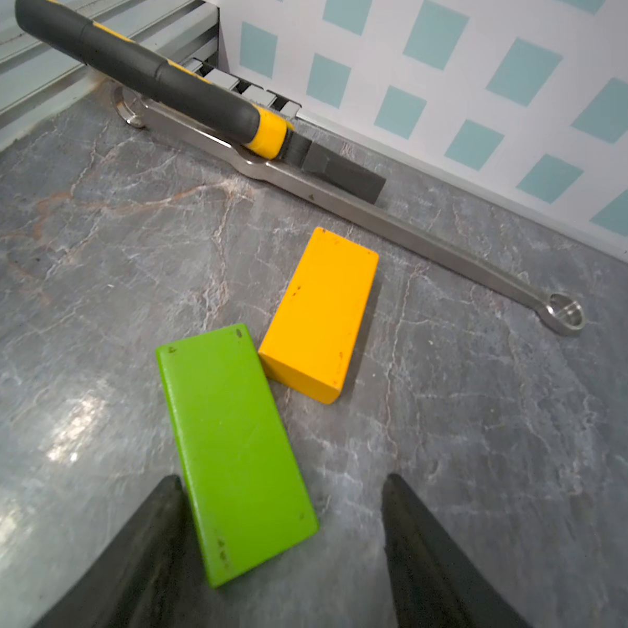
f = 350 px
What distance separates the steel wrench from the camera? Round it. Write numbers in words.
sixteen centimetres
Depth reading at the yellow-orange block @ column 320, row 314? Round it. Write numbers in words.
twelve centimetres
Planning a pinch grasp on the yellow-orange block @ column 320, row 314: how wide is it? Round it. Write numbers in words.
three centimetres
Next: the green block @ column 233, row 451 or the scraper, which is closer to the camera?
the green block
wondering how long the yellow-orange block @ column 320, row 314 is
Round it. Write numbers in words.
six centimetres
